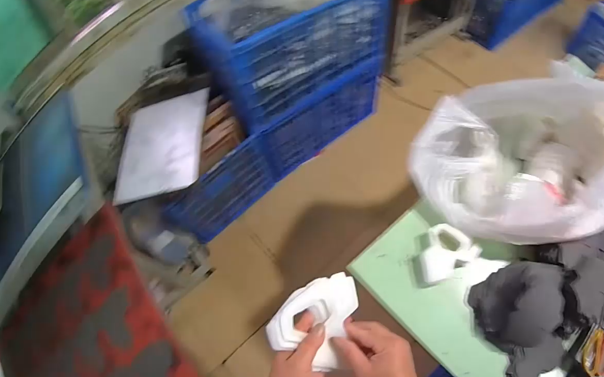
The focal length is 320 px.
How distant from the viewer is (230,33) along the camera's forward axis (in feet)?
3.118

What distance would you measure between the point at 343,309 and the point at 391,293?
0.737 ft

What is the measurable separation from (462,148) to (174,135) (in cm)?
99.0

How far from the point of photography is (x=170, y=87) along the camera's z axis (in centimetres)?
120.3

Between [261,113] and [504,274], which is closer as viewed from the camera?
[504,274]

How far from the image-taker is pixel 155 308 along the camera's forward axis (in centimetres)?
52.9

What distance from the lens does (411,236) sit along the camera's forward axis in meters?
0.603

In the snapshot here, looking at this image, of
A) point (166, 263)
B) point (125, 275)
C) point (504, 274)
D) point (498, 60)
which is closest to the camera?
point (504, 274)

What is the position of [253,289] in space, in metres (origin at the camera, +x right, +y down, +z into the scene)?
(-0.227, 0.441, 1.361)

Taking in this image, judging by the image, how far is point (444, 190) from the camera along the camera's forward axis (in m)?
0.587

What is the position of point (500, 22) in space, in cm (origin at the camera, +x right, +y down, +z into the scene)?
(127.3, -119.6, 164.5)

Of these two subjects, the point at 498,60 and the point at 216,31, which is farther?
the point at 498,60

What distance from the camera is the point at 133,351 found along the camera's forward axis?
497 millimetres

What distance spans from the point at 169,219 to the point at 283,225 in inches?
21.17

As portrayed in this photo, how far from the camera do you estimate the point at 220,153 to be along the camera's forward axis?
116.2 cm

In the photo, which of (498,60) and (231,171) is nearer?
(231,171)

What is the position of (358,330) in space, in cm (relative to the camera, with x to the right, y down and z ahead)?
(6.6, 17.3, 35.5)

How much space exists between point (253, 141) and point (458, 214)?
0.886 meters

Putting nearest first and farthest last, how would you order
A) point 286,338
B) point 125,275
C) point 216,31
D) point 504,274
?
1. point 286,338
2. point 504,274
3. point 125,275
4. point 216,31

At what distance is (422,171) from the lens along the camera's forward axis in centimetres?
61.4

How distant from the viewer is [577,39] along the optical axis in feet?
5.772

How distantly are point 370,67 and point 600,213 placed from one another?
116.9 cm

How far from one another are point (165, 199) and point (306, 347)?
3.148 feet
